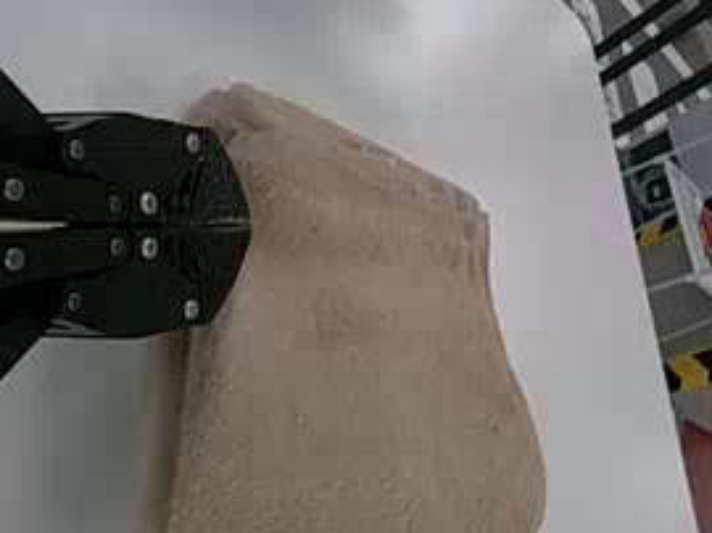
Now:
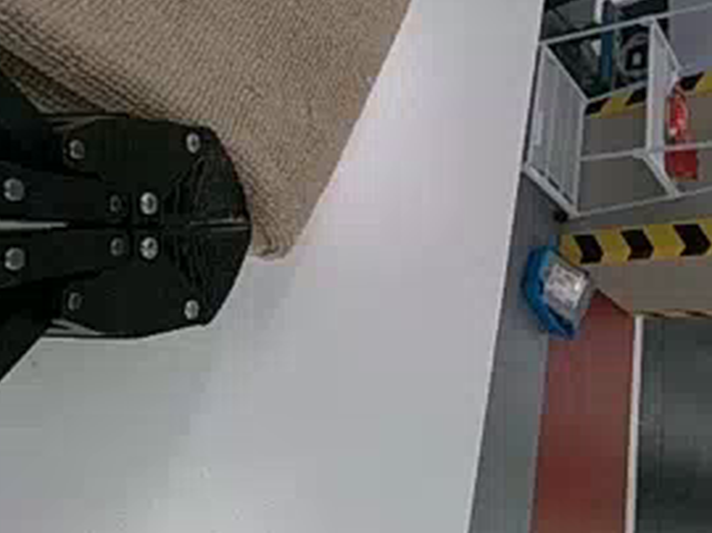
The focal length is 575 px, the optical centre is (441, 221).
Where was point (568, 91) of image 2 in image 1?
hidden
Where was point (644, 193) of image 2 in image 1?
[704, 314]
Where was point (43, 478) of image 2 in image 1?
out of view
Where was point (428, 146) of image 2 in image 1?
[601, 332]
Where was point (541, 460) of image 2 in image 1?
out of view
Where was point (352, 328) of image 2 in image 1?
[603, 479]
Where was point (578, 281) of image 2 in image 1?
hidden
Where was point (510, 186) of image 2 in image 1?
[653, 346]
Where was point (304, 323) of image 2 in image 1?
[579, 479]
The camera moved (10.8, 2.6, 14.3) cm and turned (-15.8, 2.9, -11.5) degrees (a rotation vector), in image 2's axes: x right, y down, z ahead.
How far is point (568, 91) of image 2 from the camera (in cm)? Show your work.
In image 1: hidden, so can't triangulate
Depth by eye ≈ 231.5 cm
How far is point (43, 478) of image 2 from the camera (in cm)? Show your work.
In image 1: out of view, so can't triangulate
Depth by eye ≈ 17.9 cm
